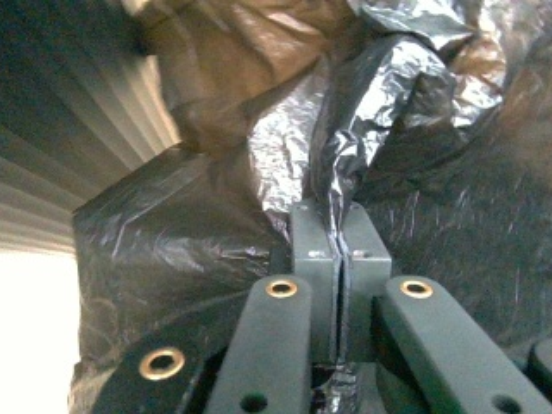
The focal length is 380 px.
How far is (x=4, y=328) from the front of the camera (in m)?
0.28

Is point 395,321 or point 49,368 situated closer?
point 395,321

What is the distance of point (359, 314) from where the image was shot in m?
0.08

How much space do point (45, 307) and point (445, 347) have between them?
31.1 centimetres

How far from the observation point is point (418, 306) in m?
0.07

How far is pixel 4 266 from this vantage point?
29.6cm

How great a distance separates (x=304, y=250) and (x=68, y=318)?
272 mm

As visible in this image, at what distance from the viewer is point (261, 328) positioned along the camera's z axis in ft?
0.21

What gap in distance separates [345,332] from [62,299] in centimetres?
27.7

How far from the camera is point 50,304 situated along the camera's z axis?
29.0 cm

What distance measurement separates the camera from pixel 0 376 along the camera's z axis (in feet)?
0.90

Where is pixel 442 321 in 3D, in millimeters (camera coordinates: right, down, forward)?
(29, 20, 63)

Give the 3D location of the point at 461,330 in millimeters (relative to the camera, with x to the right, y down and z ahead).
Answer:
(31, 20, 61)

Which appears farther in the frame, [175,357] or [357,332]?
[357,332]

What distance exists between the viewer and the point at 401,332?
0.209 feet

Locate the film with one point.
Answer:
(459, 214)

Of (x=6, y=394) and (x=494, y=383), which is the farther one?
(x=6, y=394)
